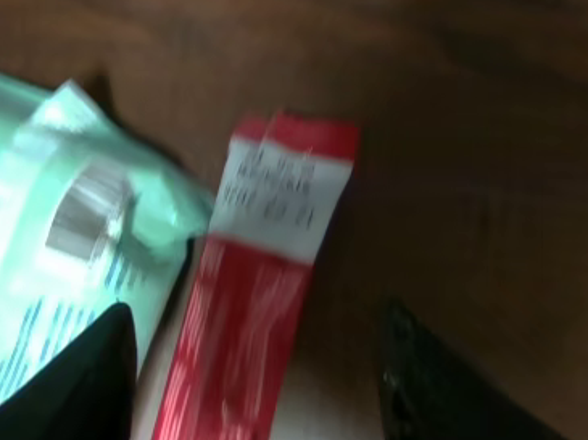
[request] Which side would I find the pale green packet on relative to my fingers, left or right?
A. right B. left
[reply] B
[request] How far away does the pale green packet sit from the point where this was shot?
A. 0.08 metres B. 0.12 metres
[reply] B
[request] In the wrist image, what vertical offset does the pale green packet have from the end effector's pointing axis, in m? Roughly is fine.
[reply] up by 0.01 metres
